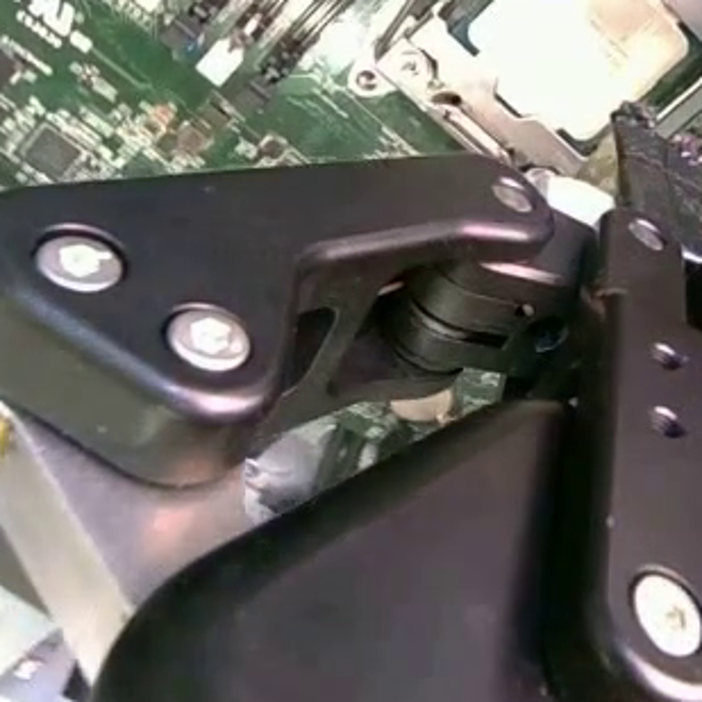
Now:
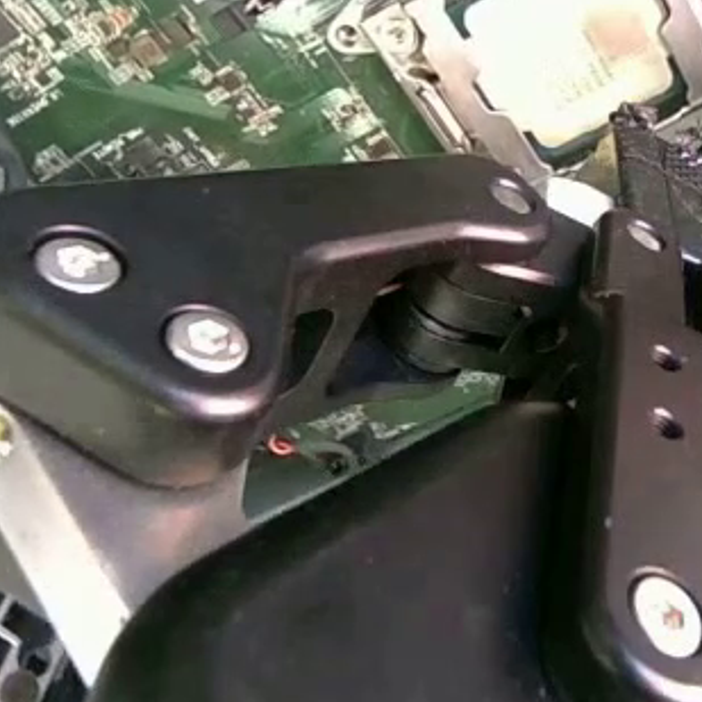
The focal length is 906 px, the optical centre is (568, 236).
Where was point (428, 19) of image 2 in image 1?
[435, 45]
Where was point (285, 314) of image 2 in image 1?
on the gripper
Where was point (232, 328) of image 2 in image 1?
on the gripper
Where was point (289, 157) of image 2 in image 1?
hidden
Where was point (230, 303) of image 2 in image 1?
on the gripper
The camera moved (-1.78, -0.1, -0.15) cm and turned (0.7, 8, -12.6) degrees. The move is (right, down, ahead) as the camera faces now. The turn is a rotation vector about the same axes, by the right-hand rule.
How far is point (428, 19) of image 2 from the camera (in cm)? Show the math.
Match in image 1: (435, 45)
Lens distortion: small
Without the rotation = (435, 45) rotated by (-0.7, -8, 12.6) degrees = (349, 12)
Shift in x = 349 - 428 = -79 px
Pixels from centre = 349 - 568 = -219 px
Depth = (focal length × move right - pixels from centre × move ahead) / shift = (906 × (-1.78) - (-219) × (-0.15)) / (-79) = (-1612.68 - 32.85) / (-79) = -1645.53 / (-79) = 20.8 cm
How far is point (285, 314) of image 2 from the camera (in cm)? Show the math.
Match in image 1: it moves with the camera, so can't triangulate
Depth by eye ≈ 7.8 cm
